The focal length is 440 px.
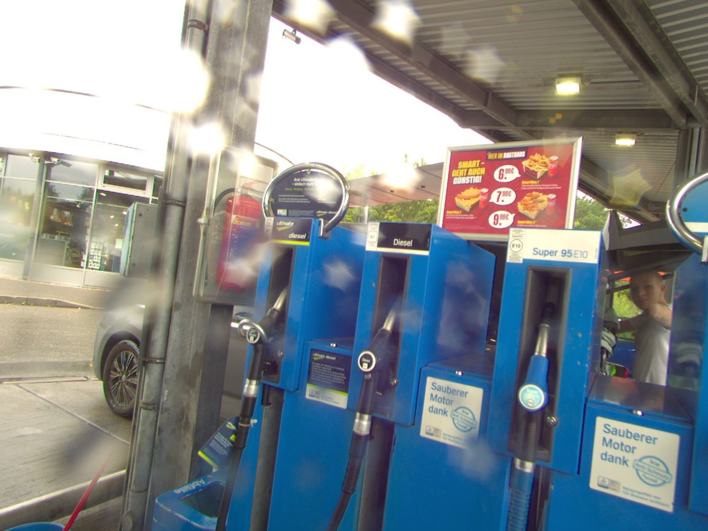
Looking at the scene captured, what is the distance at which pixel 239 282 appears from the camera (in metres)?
1.81

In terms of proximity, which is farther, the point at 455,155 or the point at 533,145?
the point at 533,145

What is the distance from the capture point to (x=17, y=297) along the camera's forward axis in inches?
372

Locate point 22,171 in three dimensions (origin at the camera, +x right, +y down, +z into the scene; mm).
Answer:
(-12230, -3326, 16700)

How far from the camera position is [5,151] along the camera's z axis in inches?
544

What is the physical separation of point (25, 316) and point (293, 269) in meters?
9.11

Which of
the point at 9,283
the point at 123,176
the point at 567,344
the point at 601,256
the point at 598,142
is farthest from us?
the point at 123,176

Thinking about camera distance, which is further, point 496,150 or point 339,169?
point 339,169

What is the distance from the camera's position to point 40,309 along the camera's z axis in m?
9.25

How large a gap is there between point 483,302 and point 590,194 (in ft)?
1.63

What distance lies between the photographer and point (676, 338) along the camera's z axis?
132 cm

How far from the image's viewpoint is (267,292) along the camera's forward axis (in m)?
1.97

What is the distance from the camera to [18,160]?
14.8m

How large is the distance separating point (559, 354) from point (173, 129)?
221 cm

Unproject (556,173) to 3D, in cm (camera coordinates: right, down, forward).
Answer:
(63, -27, 133)

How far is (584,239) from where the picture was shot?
1.06m

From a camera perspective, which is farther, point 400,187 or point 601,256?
point 400,187

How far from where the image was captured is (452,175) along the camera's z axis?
4.51 feet

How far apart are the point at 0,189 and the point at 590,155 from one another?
55.7 feet

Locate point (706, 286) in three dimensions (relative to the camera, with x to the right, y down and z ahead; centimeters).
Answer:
(106, 6, 128)

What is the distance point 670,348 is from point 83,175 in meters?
18.2

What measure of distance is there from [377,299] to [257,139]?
870mm

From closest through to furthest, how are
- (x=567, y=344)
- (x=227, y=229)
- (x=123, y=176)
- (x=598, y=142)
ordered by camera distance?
(x=598, y=142) < (x=227, y=229) < (x=567, y=344) < (x=123, y=176)
